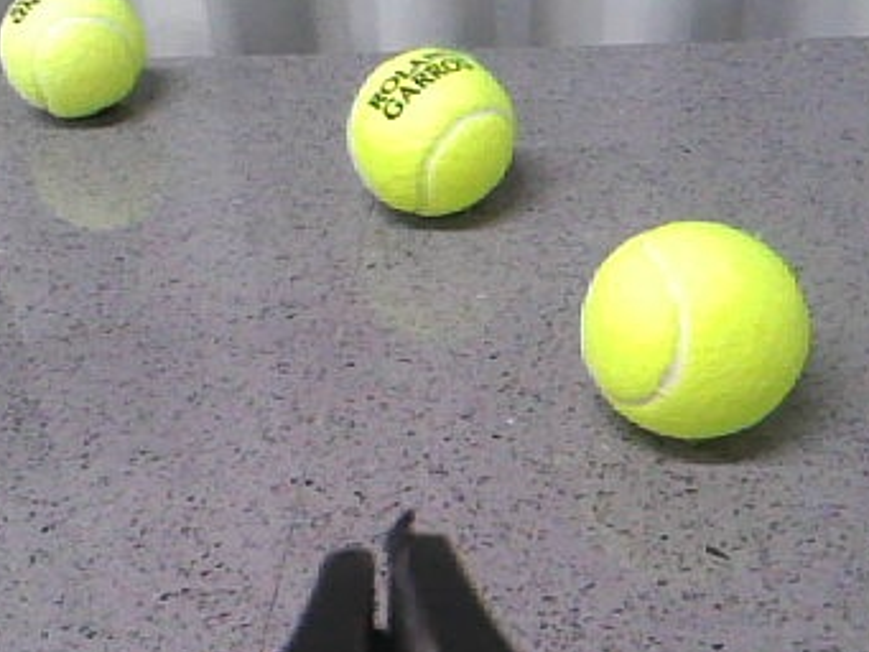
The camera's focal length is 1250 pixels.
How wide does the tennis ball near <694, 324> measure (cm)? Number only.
7
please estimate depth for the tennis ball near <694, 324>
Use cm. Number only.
36
